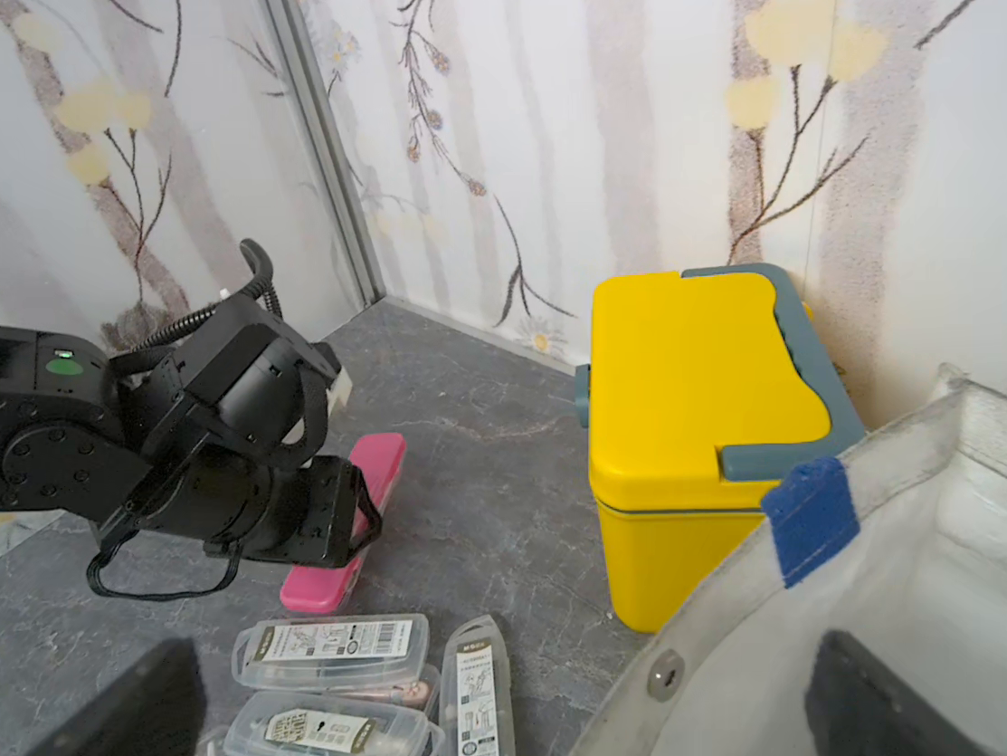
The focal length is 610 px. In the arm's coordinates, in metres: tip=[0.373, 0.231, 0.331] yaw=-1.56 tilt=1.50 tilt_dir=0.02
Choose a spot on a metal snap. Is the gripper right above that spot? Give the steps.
Metal snap: at (663, 672)
Spot straight below the gripper: below the image
Offset right in the image ≈ 0.036 m
Offset up in the image ≈ 0.058 m
Image right, in the arm's axes = (cos(yaw), sin(yaw)) = (cos(-1.56), sin(-1.56)) = (0.011, -1.000)
Image up, in the arm's axes = (-sin(yaw), cos(yaw)) = (1.000, 0.011)
Move = offset right · image right + offset up · image up = 0.036 · (0.011, -1.000) + 0.058 · (1.000, 0.011) = (0.058, -0.035) m
Target = tip + move = (0.373, 0.231) + (0.058, -0.035) = (0.431, 0.196) m
Distance to move = √(0.058² + (-0.035)²) = 0.068 m
Lined up (within 0.02 m)? 0.068 ≥ 0.02, so no
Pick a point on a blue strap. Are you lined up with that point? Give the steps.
Blue strap: at (809, 516)
Spot straight below the gripper: below the image
Offset right in the image ≈ 0.096 m
Offset up in the image ≈ 0.099 m
Image right, in the arm's axes = (cos(yaw), sin(yaw)) = (cos(-1.56), sin(-1.56)) = (0.011, -1.000)
Image up, in the arm's axes = (-sin(yaw), cos(yaw)) = (1.000, 0.011)
Move = offset right · image right + offset up · image up = 0.096 · (0.011, -1.000) + 0.099 · (1.000, 0.011) = (0.100, -0.095) m
Target = tip + move = (0.373, 0.231) + (0.100, -0.095) = (0.473, 0.136) m
Distance to move = √(0.100² + (-0.095)²) = 0.138 m
Lined up (within 0.02 m)? 0.138 ≥ 0.02, so no
